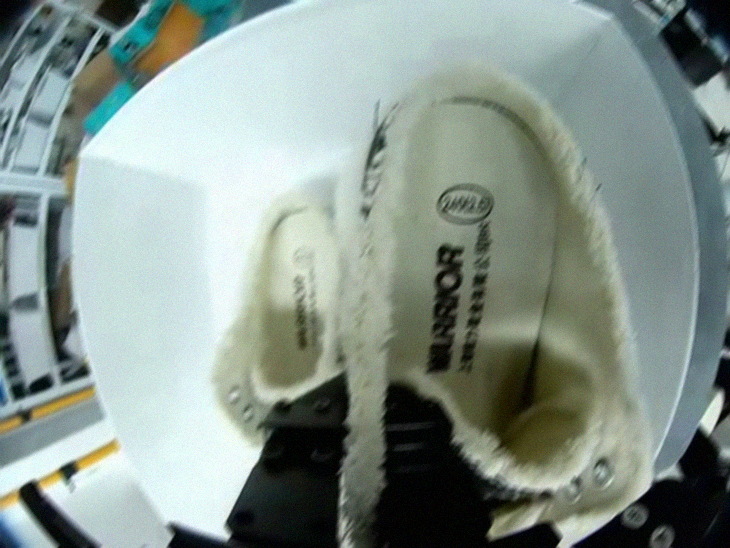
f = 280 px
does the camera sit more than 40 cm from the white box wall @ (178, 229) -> No.
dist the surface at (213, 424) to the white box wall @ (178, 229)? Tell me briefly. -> Straight line: 17.7 cm.
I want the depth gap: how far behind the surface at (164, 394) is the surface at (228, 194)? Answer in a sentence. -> My estimate is 6.2 cm.
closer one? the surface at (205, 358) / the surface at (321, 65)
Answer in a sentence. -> I'd say the surface at (321, 65).
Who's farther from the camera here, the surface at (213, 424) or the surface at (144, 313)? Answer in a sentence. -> The surface at (213, 424) is more distant.
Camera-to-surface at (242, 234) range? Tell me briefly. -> 21.7 cm, roughly.
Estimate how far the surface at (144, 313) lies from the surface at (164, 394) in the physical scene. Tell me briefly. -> approx 6.4 cm
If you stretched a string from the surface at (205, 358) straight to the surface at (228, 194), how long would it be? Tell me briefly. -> approx 14.9 cm
